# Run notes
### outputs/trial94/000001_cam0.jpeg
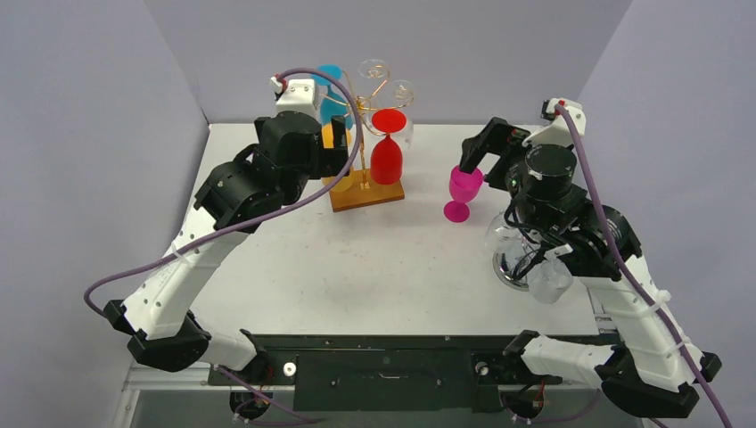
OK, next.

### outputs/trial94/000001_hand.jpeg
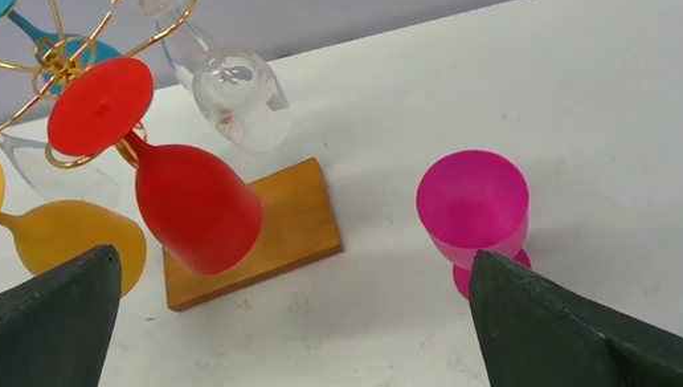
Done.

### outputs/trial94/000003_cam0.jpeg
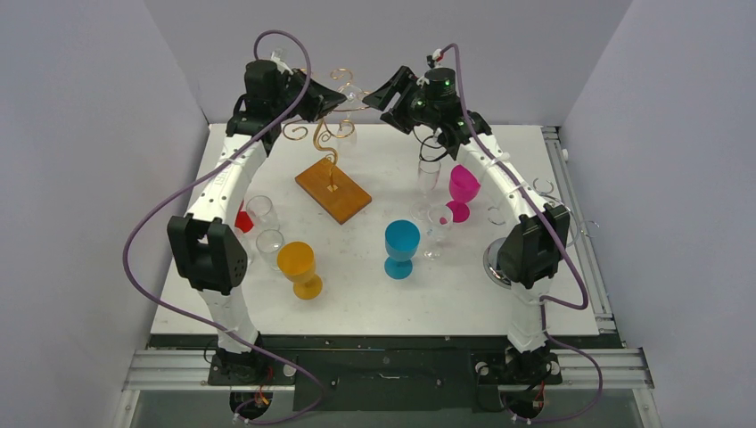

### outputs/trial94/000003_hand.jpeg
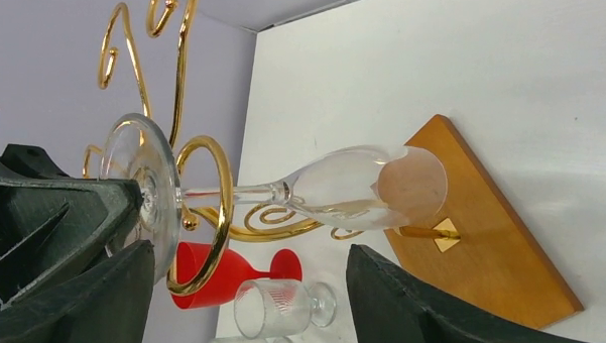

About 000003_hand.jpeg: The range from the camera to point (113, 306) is 97 mm.
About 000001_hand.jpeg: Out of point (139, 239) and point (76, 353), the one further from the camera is point (139, 239).
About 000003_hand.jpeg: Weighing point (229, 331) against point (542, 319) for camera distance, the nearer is point (542, 319).
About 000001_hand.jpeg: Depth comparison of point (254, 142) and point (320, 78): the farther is point (320, 78).
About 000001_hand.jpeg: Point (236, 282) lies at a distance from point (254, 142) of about 210 mm.
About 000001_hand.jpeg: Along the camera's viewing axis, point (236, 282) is 637 mm out.
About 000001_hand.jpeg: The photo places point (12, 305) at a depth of 95 mm.
